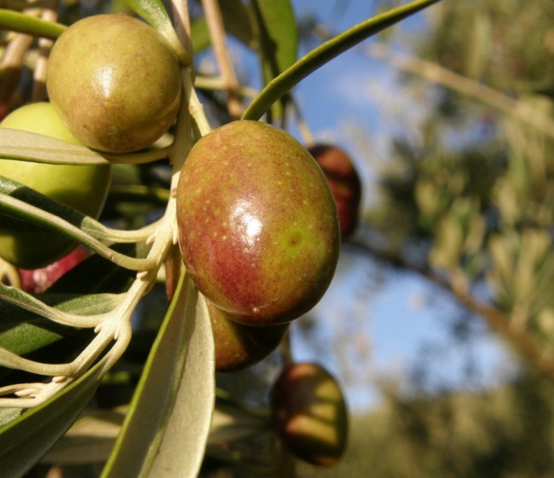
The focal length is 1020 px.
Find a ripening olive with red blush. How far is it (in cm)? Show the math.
Position in the image: (256, 223)
Opposite edges: (233, 122), (280, 322)
Size in the image = sqrt((280 - 233)^2 + (322 - 122)^2) = 205 px
Real size ≈ 2.4 cm
Distance from the camera = focal length * real size / size in the image = 1020 * 2.4 / 205 = 11.9 cm
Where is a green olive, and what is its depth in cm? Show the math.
Position in the image: (114, 82)
Opposite edges: (75, 22), (152, 142)
Size in the image = sqrt((152 - 75)^2 + (142 - 22)^2) = 143 px
Real size ≈ 1.8 cm
Distance from the camera = focal length * real size / size in the image = 1020 * 1.8 / 143 = 12.8 cm
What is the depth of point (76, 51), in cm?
12.9
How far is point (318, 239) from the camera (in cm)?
11.7
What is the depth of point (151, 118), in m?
0.129
